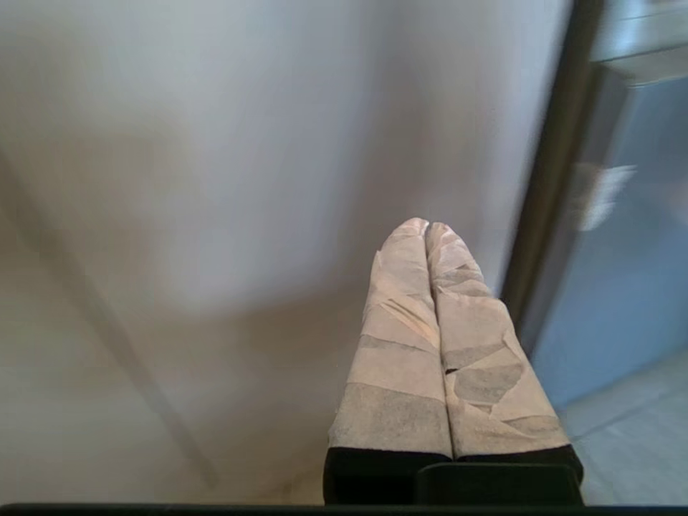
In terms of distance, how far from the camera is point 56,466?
599 millimetres

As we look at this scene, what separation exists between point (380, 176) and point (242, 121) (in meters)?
0.159

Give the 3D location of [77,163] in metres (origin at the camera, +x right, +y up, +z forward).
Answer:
(-0.204, 0.073, 0.382)

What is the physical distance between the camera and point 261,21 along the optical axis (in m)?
0.364

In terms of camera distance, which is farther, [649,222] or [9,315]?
[649,222]

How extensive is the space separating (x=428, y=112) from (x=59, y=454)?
58.0 centimetres

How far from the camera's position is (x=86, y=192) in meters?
0.400

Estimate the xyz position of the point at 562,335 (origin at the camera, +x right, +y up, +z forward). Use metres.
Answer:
(0.360, -0.129, 0.760)

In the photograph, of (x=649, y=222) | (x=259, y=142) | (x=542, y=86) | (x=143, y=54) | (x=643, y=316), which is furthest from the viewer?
(x=643, y=316)

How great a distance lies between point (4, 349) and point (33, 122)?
0.233 metres

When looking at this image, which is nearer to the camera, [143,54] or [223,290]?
[143,54]

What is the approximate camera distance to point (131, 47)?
34.5 cm

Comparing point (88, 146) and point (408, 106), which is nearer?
point (88, 146)

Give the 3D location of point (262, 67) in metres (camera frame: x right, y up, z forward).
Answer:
(-0.065, 0.153, 0.387)

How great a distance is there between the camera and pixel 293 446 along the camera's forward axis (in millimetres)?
817

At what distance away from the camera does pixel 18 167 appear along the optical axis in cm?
36.9

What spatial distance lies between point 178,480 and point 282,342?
0.309 metres

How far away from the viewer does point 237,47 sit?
0.370m

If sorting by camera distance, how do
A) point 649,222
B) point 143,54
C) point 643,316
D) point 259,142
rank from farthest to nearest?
point 643,316 > point 649,222 > point 259,142 > point 143,54

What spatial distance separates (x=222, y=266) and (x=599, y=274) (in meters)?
0.526

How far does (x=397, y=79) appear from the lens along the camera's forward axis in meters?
0.438

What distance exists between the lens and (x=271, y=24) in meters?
0.368

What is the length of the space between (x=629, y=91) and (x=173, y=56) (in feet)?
1.376
